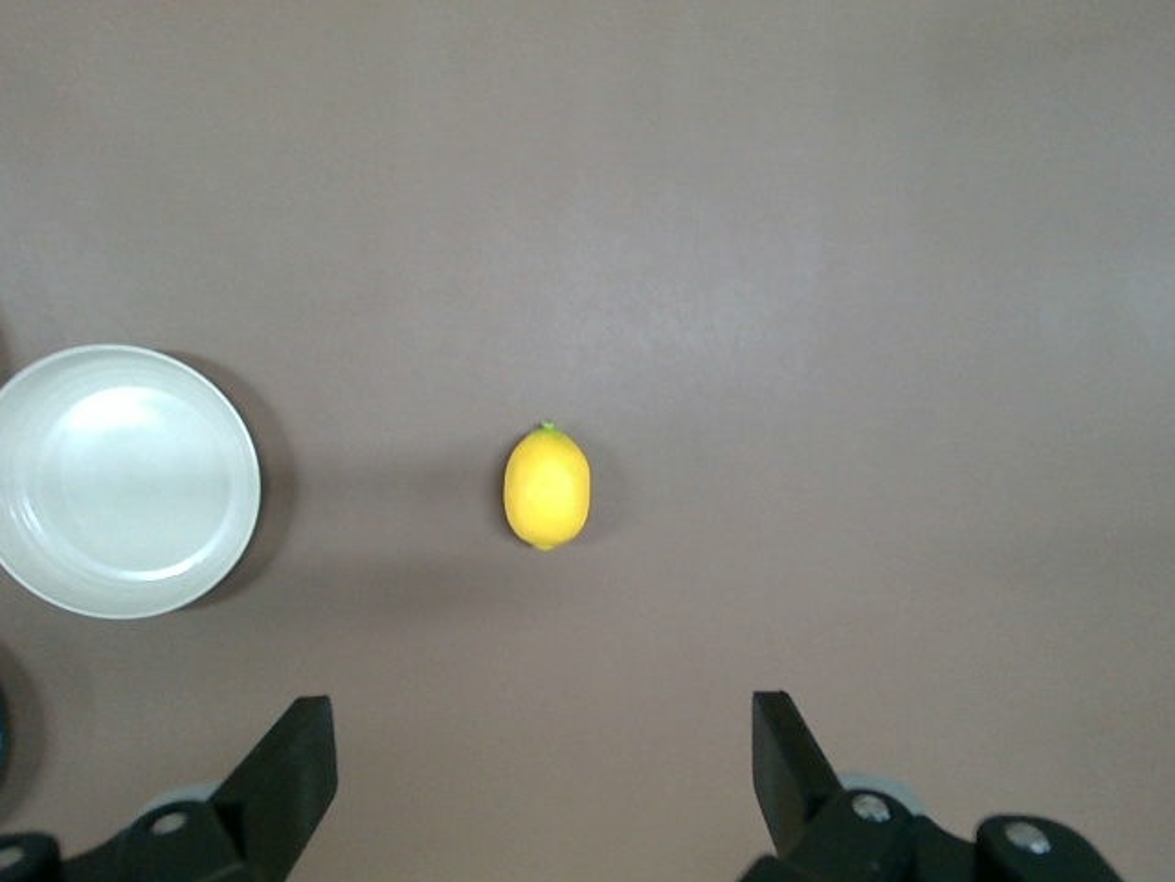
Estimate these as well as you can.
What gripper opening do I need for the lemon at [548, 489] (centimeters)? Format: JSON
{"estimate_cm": 6.5}
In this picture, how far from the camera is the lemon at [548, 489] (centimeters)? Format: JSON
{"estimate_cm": 49.5}
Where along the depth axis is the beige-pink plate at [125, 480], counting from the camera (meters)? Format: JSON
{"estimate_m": 0.520}
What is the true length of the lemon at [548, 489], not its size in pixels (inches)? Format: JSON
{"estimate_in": 3.6}
